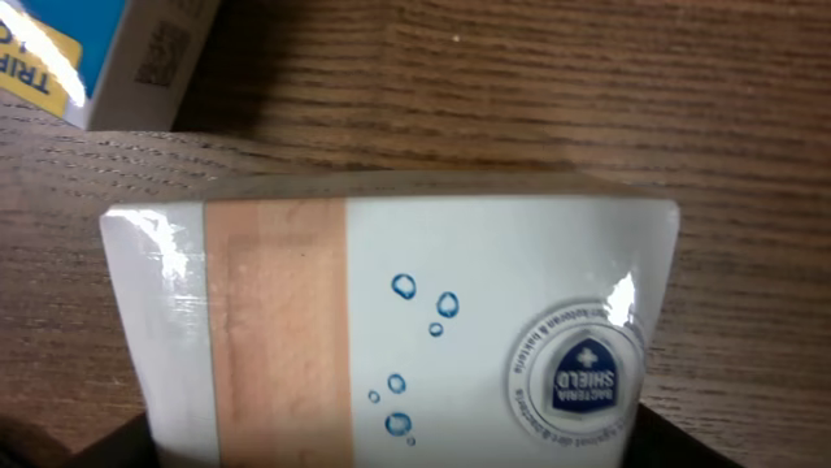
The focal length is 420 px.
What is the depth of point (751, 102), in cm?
9.0
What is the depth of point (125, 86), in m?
0.068
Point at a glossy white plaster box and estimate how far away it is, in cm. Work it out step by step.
Position in the image: (388, 324)
Endpoints: (124, 321), (656, 321)
Apparent span = 656 − 124 = 532 px
Physical span ≈ 7.4 cm
Depth = focal length × physical span ÷ apparent span = 420 × 7.4 ÷ 532 = 5.8 cm
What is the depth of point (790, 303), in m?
0.101
